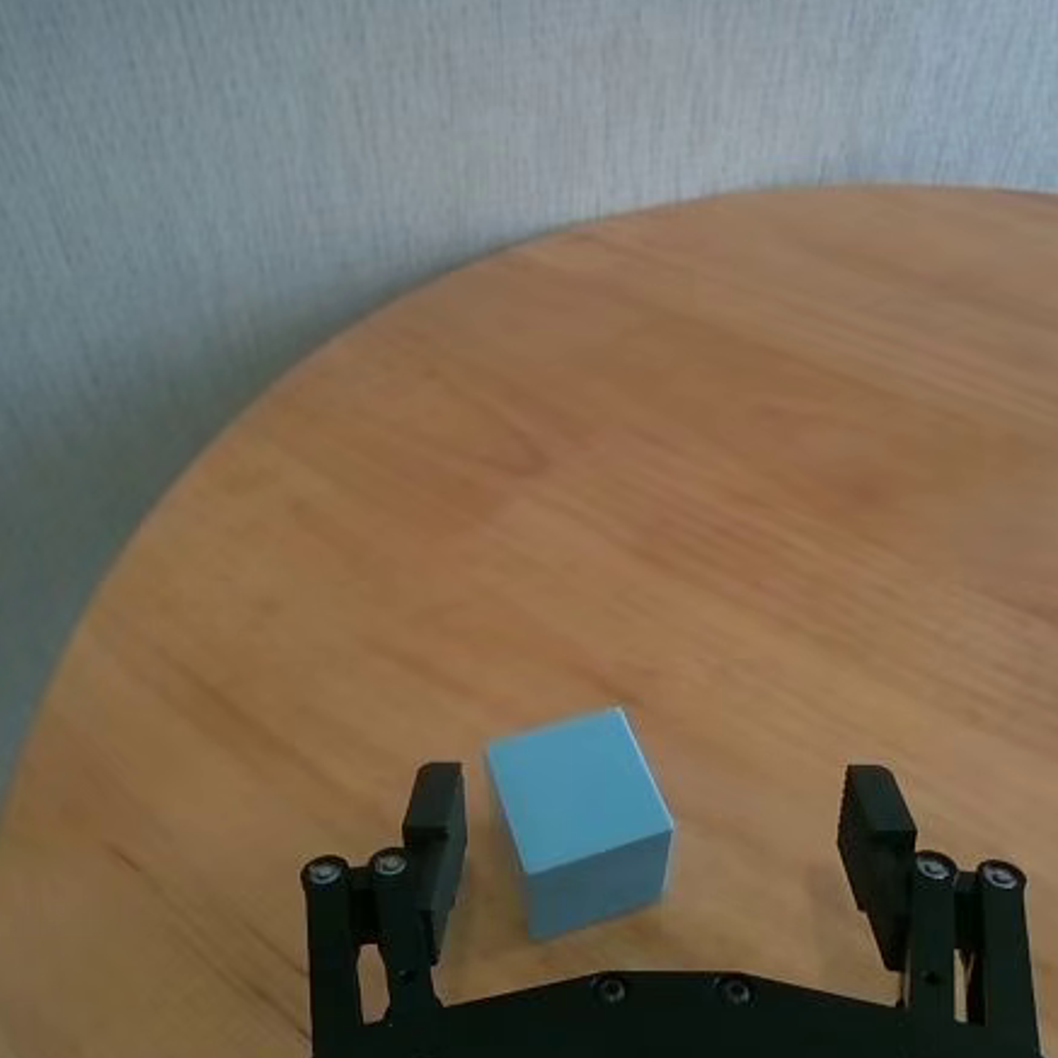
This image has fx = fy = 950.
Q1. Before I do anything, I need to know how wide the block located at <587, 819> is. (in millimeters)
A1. 30 mm

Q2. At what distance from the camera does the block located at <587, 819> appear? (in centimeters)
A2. 18.0 cm

